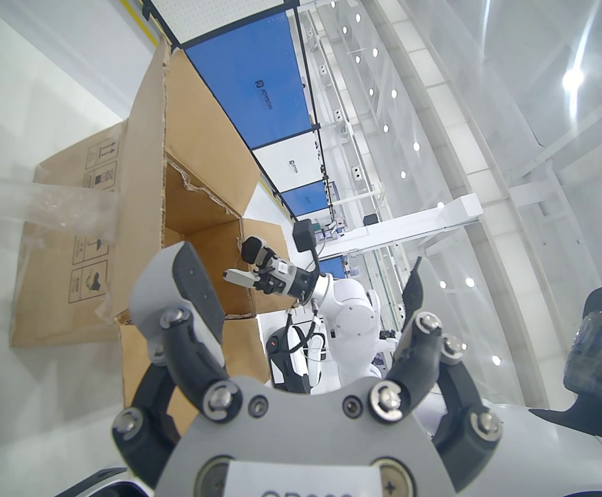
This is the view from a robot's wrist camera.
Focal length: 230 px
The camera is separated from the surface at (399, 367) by 0.069 m.
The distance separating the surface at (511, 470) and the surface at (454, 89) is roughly 6.114 m.
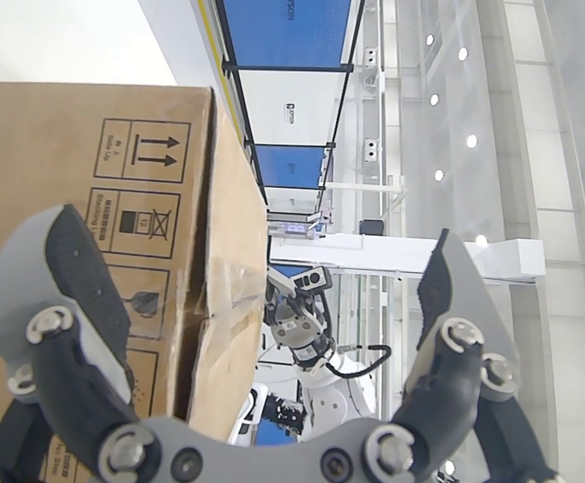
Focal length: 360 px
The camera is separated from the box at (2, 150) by 0.176 m.
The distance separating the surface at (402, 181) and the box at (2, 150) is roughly 6.560 m.
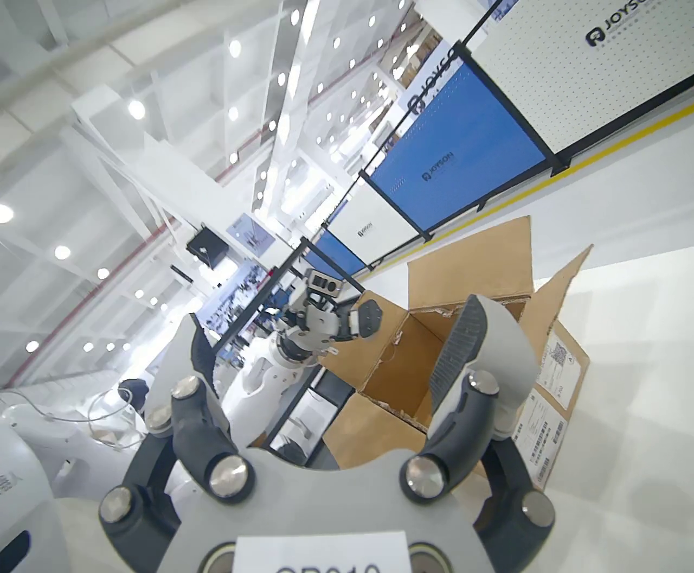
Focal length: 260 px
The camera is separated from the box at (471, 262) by 0.468 m.
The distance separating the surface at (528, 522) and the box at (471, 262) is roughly 0.459 m.
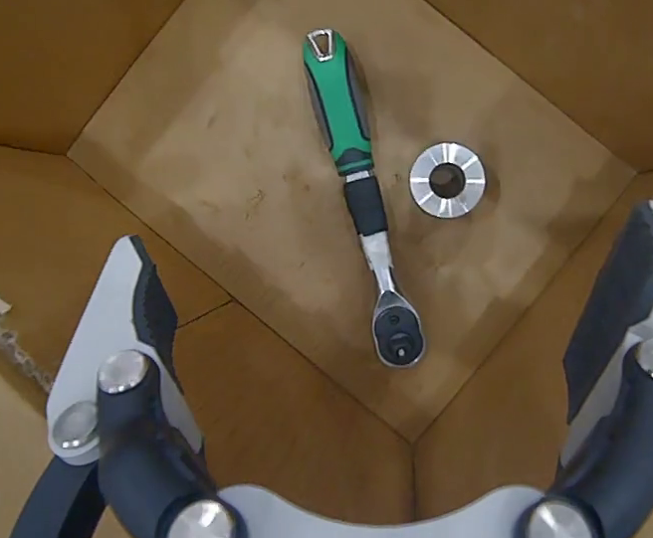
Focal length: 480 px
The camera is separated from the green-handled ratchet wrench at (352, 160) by 0.276 m.
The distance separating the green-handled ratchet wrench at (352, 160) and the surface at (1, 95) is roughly 0.179 m.
